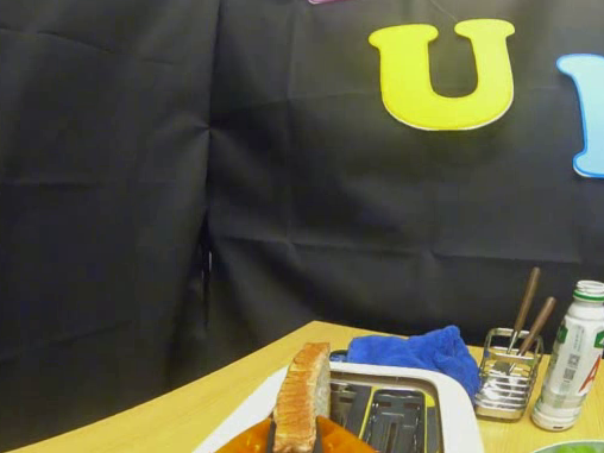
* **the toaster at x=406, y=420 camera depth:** 0.17 m
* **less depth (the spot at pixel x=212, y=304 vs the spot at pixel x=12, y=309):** the spot at pixel x=12, y=309
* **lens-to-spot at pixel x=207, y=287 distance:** 1.05 m
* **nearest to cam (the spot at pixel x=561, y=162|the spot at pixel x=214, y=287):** the spot at pixel x=561, y=162
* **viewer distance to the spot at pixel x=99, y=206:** 0.77 m
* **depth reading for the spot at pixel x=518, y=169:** 0.65 m
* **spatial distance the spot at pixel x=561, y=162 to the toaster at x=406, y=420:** 0.67 m
